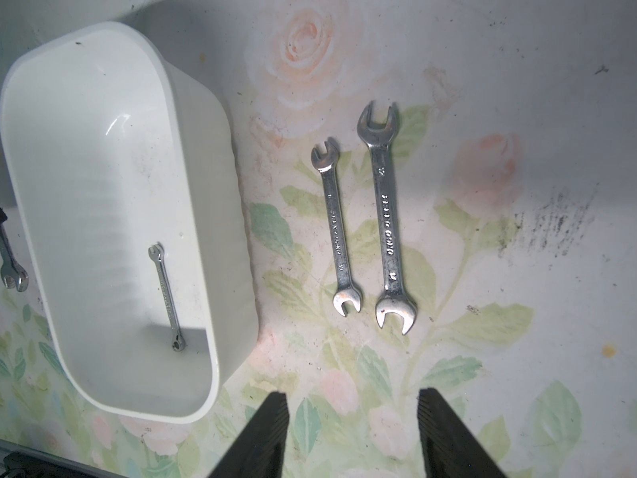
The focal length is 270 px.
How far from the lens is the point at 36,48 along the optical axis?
0.20m

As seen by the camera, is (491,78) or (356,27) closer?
(491,78)

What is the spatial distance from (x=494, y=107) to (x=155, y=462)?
1.535ft

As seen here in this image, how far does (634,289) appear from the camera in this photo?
14.1 centimetres

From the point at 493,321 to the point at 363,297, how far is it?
3.61 inches

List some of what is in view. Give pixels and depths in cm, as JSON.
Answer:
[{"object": "longer open-ended wrench", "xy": [387, 220], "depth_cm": 18.6}, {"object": "shorter open-ended wrench", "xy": [336, 231], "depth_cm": 20.3}]

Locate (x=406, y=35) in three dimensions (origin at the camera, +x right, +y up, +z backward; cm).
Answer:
(5.8, 12.2, -17.1)

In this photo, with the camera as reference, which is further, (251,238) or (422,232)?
(251,238)

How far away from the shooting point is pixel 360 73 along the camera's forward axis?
18.5 centimetres

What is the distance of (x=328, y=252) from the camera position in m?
0.21

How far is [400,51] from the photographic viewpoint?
0.17 m

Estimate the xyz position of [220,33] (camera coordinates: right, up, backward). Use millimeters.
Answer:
(-75, 149, -220)

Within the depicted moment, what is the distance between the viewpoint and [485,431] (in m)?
0.18

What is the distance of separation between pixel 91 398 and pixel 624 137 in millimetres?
408

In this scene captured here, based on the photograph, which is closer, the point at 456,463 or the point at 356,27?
the point at 456,463

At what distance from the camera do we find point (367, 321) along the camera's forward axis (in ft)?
0.68

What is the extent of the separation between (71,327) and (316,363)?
20.9 centimetres

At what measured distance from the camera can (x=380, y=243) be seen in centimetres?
19.5
